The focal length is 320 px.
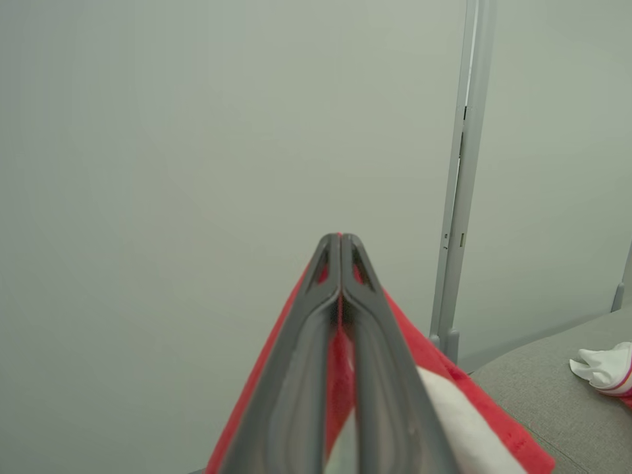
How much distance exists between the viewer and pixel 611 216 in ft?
3.327

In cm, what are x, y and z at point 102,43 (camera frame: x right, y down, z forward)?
(-27.1, -24.6, 39.6)

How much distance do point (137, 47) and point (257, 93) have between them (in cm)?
16.7

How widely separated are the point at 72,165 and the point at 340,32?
45.1 centimetres

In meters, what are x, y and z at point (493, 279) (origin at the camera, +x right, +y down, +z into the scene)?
(0.482, 0.115, 0.842)

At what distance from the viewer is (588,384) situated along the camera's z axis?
444 mm

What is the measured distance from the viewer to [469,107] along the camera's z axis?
0.672 meters

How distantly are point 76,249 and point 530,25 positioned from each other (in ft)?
3.284

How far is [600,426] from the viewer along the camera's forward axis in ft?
1.245

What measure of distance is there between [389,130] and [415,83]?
0.356 ft

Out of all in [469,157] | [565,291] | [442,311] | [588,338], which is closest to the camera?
[588,338]

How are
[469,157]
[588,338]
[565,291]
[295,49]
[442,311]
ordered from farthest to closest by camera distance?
[565,291] → [442,311] → [469,157] → [588,338] → [295,49]

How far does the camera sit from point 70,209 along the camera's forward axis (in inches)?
17.13

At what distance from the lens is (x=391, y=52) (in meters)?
0.568

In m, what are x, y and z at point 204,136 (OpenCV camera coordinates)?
(-0.165, -0.151, 0.478)

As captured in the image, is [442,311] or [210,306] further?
[442,311]

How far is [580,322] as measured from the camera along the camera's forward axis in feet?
3.603

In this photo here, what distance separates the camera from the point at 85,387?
0.502 m

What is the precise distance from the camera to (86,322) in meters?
0.481

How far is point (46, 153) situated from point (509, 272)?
101.5 cm

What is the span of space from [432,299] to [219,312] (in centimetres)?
50.0

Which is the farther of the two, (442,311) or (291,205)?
(442,311)
